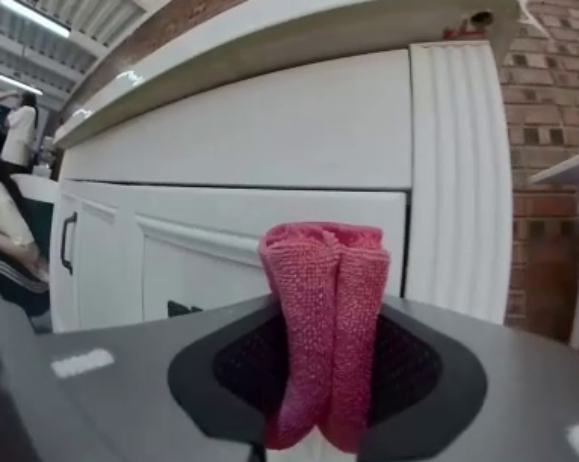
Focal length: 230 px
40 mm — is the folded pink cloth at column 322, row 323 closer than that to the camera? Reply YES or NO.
NO

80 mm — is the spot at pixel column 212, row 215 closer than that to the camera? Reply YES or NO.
NO

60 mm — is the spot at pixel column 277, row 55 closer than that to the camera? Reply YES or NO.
NO

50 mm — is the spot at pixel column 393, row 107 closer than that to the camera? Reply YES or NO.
NO

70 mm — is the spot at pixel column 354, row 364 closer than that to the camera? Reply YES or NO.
NO

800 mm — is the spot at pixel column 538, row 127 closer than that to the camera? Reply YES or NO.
YES

